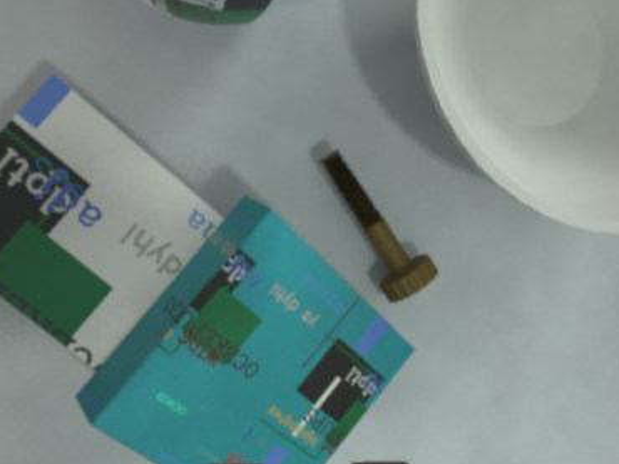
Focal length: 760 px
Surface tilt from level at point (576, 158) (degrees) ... 48
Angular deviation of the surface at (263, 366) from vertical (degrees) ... 67
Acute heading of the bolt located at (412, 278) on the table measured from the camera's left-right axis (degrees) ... 56
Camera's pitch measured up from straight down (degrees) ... 12
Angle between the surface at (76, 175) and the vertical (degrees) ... 90
